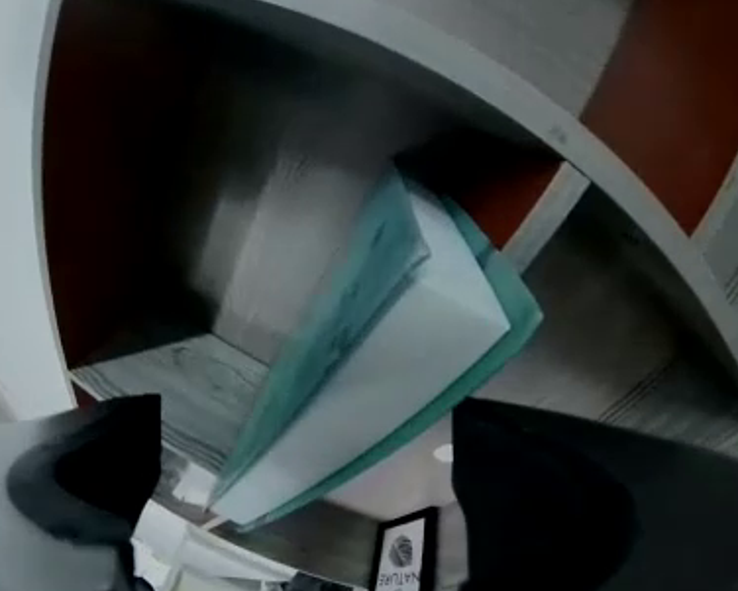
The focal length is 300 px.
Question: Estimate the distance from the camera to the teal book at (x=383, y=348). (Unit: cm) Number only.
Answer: 7.3

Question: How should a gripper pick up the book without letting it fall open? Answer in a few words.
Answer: Squeeze both covers together firmly.

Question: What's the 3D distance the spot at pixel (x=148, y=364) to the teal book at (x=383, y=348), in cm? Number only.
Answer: 27.4

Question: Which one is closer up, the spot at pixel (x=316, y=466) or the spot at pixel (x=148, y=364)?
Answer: spot at pixel (x=316, y=466)

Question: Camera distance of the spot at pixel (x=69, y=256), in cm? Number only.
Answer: 13.5

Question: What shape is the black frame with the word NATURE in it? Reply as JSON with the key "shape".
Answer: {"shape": "rectangular"}

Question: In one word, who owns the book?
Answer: Unknown

